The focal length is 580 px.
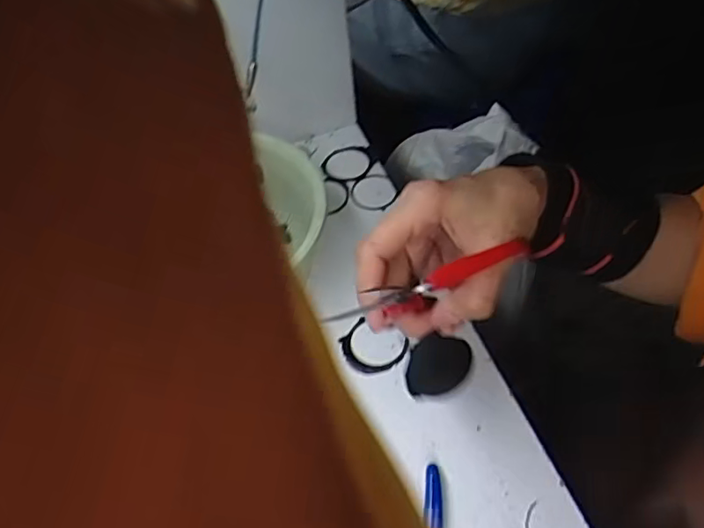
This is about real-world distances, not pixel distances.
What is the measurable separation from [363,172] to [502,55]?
579 mm

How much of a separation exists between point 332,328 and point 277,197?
12.2 cm

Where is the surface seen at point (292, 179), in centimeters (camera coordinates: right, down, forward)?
(-5.0, -7.1, 48.8)

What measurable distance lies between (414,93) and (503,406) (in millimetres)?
766

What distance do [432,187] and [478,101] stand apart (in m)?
0.841

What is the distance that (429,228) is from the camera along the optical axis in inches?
11.91

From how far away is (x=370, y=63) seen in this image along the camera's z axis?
1007 mm

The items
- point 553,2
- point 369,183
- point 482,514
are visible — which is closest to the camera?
point 482,514

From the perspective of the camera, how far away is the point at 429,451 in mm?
383

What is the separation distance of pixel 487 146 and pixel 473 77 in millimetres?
351

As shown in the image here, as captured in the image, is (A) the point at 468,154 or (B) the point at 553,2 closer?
(A) the point at 468,154

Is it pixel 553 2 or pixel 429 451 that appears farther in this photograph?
pixel 553 2

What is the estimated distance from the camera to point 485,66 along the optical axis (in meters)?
1.005

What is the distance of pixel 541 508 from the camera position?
0.358 metres

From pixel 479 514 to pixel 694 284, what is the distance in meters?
0.210

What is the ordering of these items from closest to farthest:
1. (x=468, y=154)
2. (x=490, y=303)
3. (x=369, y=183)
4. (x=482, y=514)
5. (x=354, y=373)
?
(x=490, y=303)
(x=482, y=514)
(x=354, y=373)
(x=369, y=183)
(x=468, y=154)

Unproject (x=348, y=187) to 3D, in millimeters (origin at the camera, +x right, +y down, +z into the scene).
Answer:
(-3, -70, 537)

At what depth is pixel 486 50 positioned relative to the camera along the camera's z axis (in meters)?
0.973

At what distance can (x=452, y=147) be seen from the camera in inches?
30.30

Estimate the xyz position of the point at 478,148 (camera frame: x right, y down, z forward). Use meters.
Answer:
(0.160, -0.147, 0.741)

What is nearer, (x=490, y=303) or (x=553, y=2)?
(x=490, y=303)

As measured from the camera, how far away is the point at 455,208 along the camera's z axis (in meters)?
0.301

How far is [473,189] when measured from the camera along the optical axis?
309 millimetres
